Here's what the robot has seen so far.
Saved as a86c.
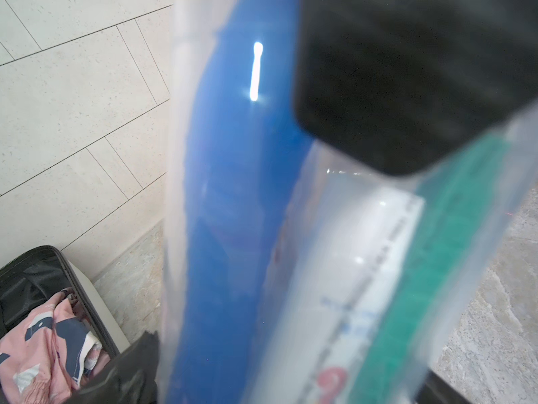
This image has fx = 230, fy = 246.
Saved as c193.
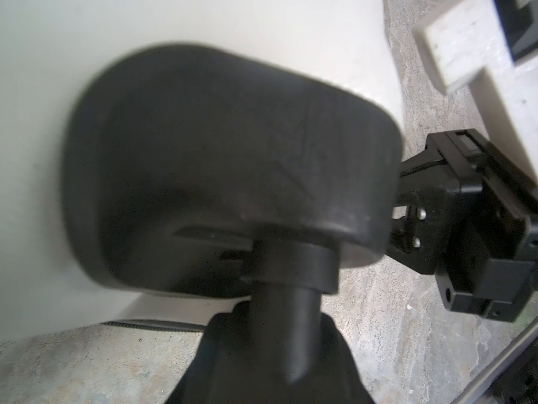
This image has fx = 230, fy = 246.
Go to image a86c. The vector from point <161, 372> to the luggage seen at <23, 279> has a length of 49.3 cm.
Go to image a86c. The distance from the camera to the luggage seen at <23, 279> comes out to 37.8 cm.
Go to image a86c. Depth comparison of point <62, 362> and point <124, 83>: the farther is point <124, 83>.
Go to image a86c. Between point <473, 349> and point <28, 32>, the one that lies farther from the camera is point <28, 32>.
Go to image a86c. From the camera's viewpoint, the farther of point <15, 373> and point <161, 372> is point <15, 373>.
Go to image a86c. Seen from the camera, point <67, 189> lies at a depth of 42.8 cm.
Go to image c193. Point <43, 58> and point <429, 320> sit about 37.6 cm from each other.
